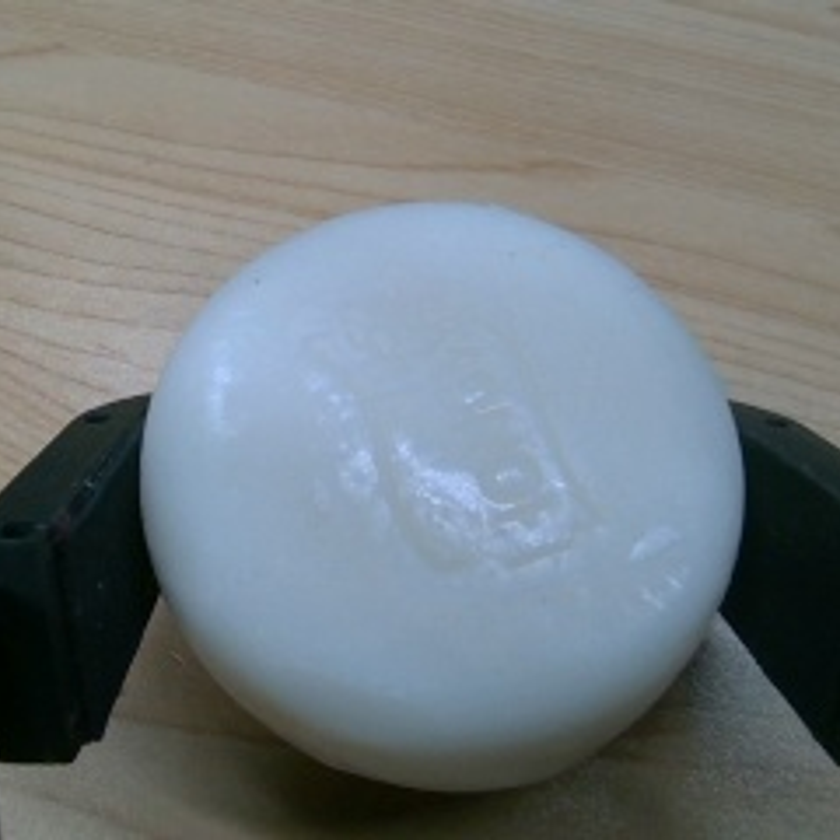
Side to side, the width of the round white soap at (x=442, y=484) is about 53 millimetres.
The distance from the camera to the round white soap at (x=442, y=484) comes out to 65 millimetres.
